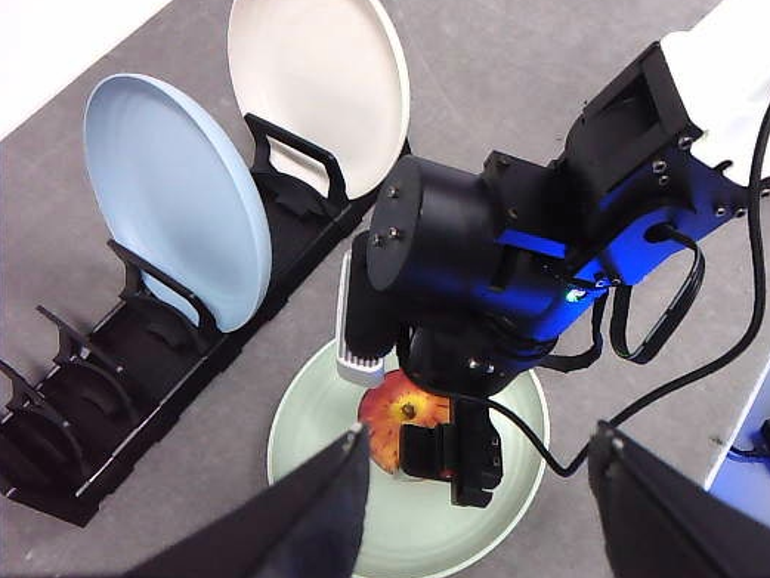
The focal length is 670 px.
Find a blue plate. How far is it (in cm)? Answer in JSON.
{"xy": [176, 198], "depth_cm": 52.9}
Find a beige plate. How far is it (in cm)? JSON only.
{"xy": [315, 51], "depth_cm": 56.8}
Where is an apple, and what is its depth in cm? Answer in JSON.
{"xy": [389, 405], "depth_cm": 46.1}
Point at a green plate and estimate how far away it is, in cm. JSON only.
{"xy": [315, 427], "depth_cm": 50.2}
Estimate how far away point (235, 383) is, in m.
0.539
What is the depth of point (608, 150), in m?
0.256
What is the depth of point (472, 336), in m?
0.305
